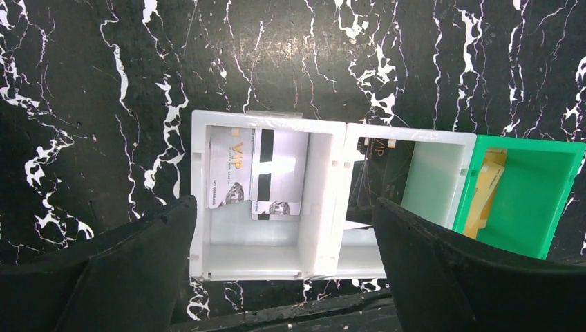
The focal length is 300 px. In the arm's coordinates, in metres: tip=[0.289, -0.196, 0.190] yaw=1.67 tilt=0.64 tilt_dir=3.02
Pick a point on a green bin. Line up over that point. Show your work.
Green bin: at (542, 165)
Going straight down, the gripper lands at: (258, 147)
Error right in the picture ≈ 0.297 m
Error up in the picture ≈ -0.018 m
Picture right, in the arm's axes = (cos(yaw), sin(yaw)) = (cos(1.67), sin(1.67)) = (-0.099, 0.995)
Picture up, in the arm's axes = (-sin(yaw), cos(yaw)) = (-0.995, -0.099)
Move = error right × picture right + error up × picture up = 0.297 × (-0.099, 0.995) + (-0.018) × (-0.995, -0.099) = (-0.011, 0.297) m
New position = tip + move = (0.289, -0.196) + (-0.011, 0.297) = (0.278, 0.101) m
Distance to move = √((-0.011)² + 0.297²) = 0.297 m
Lined up before the move (within 0.02 m)? 0.297 ≥ 0.02, so no
